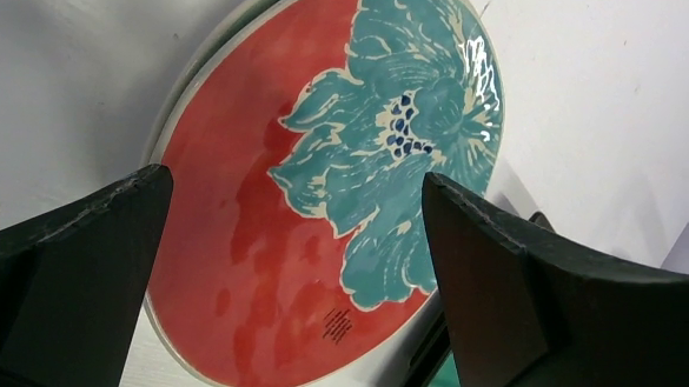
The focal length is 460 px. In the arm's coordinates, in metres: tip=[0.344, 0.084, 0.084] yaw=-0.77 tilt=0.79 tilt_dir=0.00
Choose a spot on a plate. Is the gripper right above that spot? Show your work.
Plate: at (300, 141)
Going straight down, the gripper lands at: (233, 138)
Offset right in the image ~ 0.034 m
Offset up in the image ~ -0.010 m
Image right, in the arm's axes = (cos(yaw), sin(yaw)) = (cos(-0.77), sin(-0.77)) = (0.718, -0.696)
Image up, in the arm's axes = (-sin(yaw), cos(yaw)) = (0.696, 0.718)
Move = offset right * image right + offset up * image up = 0.034 * (0.718, -0.696) + (-0.010) * (0.696, 0.718) = (0.017, -0.031) m
Target = tip + move = (0.344, 0.084) + (0.017, -0.031) = (0.361, 0.053) m
Length of the move = sqrt(0.017**2 + (-0.031)**2) = 0.035 m
Lined up (within 0.02 m)? 0.035 >= 0.02, so no
